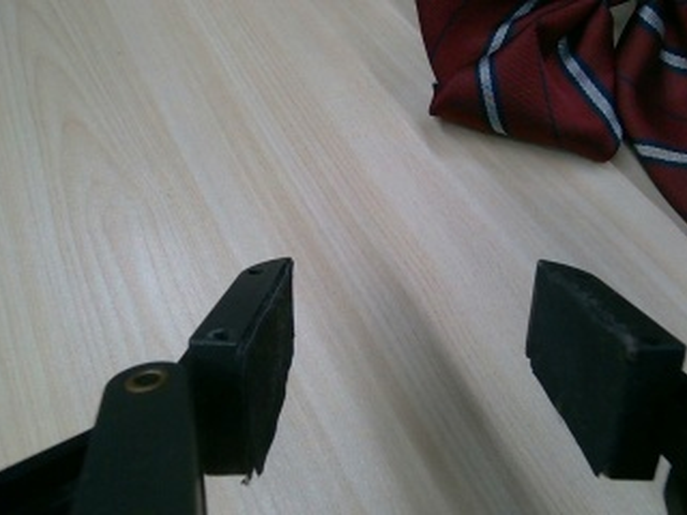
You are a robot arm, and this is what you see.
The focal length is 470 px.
Judge whether pixel (297, 170) lies more than 400 mm away from the camera. no
At what distance from the camera does pixel (48, 361) appear? From the look of it, pixel (48, 361) is 170 mm from the camera.
Please estimate how far pixel (297, 170) lies from pixel (426, 239). From pixel (297, 170) to pixel (426, 239) it is 56 mm.
Is pixel (426, 239) or pixel (41, 234) the nearer one? In the comparison between pixel (426, 239) and pixel (41, 234), the closer to the camera is pixel (426, 239).
How far back from the lens is pixel (258, 174)? Measured from the camera, pixel (258, 174) is 182 mm away.
how far pixel (41, 234) from pixel (488, 194) Pixel (41, 234) and pixel (488, 194) sit about 172 mm from each other.
